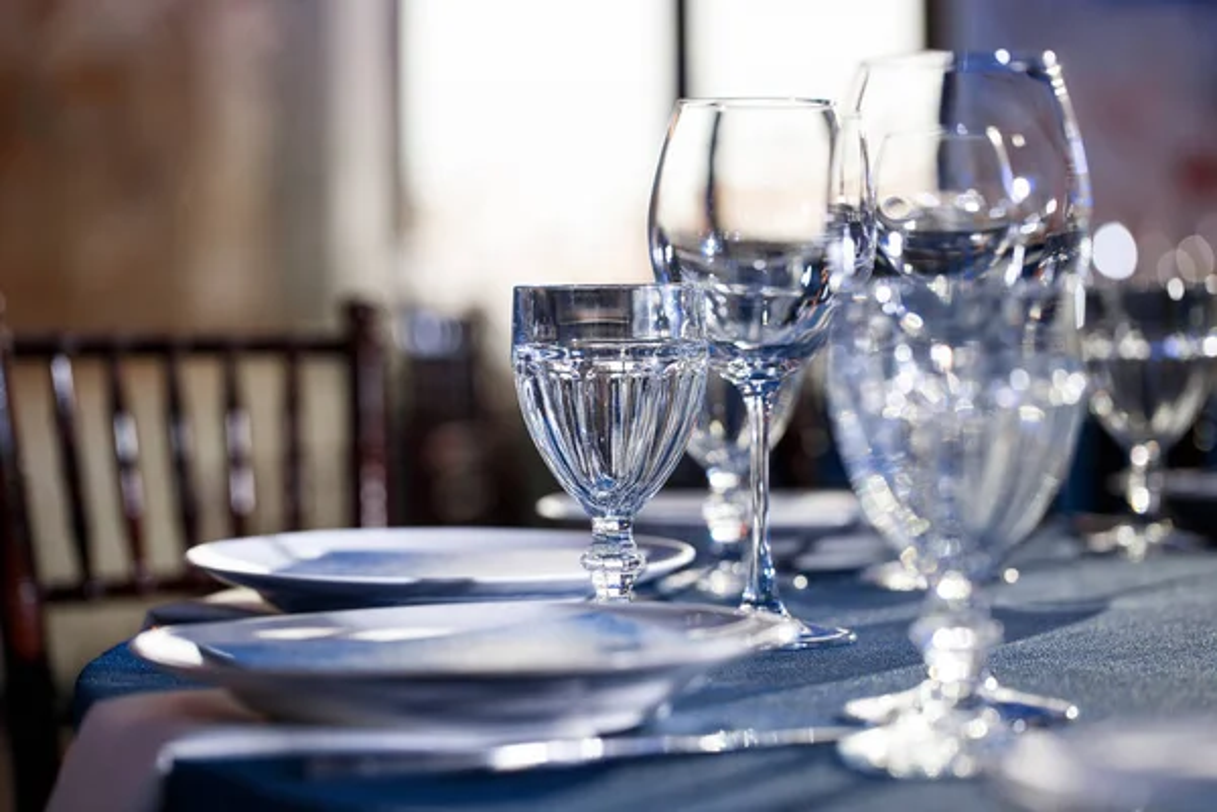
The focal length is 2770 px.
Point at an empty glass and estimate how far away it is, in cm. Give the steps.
Position in the image: (763, 258)
Edge pixels: (759, 100), (792, 644)
Apparent size = sqrt((792 - 759)**2 + (644 - 100)**2) = 545 px
Real size ~ 22.4 cm
Distance = focal length * real size / apparent size = 2770 * 22.4 / 545 = 113.8 cm
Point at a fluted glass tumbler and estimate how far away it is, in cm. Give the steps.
Position in the image: (609, 402)
Edge pixels: (605, 289), (617, 597)
Apparent size = sqrt((617 - 605)**2 + (597 - 289)**2) = 308 px
Real size ~ 12.2 cm
Distance = focal length * real size / apparent size = 2770 * 12.2 / 308 = 109.7 cm
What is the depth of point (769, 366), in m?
1.16
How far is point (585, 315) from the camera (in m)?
1.08
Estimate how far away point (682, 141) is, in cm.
115.1
